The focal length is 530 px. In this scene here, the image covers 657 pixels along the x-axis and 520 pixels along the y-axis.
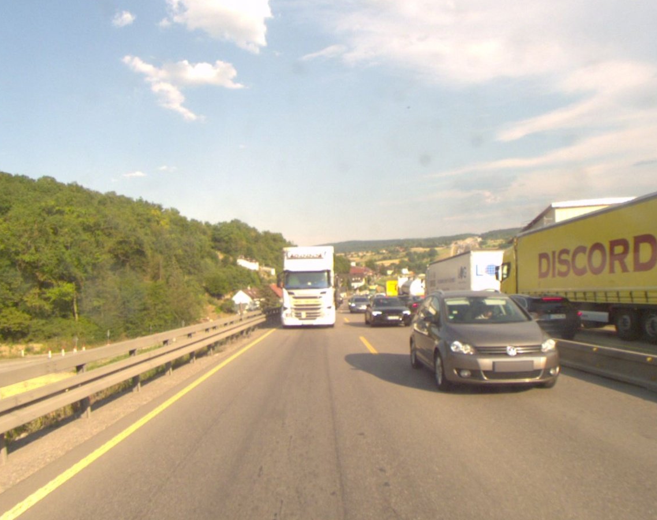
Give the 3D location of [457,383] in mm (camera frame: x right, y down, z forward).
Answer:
(2037, 1989, 8256)

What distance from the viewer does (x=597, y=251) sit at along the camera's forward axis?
16.8 m

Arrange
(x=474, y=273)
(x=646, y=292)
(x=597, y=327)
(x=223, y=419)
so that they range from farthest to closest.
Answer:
(x=474, y=273) > (x=597, y=327) > (x=646, y=292) > (x=223, y=419)

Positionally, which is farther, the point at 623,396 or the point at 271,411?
the point at 623,396

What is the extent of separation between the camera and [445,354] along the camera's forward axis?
870cm

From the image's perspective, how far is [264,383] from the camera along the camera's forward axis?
10036 mm

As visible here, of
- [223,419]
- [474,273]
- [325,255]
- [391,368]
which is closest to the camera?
[223,419]

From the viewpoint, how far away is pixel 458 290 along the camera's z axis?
3354 cm

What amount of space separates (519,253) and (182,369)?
52.6ft

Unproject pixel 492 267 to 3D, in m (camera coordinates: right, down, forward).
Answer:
(9.36, 0.53, 30.48)

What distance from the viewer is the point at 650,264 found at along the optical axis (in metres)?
14.1

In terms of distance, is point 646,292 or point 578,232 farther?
point 578,232

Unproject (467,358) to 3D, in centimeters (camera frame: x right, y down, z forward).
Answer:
(217, 157, 822)

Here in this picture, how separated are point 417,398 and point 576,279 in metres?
12.1

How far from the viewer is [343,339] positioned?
19064mm

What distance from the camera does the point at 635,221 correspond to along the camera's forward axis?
1485cm

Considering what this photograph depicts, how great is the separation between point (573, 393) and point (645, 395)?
105 centimetres

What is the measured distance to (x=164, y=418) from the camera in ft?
23.7

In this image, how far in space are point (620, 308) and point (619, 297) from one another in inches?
13.5

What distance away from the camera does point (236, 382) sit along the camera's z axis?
403 inches

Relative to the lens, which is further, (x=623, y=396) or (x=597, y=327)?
(x=597, y=327)

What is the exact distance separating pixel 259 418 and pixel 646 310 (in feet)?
39.2

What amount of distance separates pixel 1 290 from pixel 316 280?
70.9 m
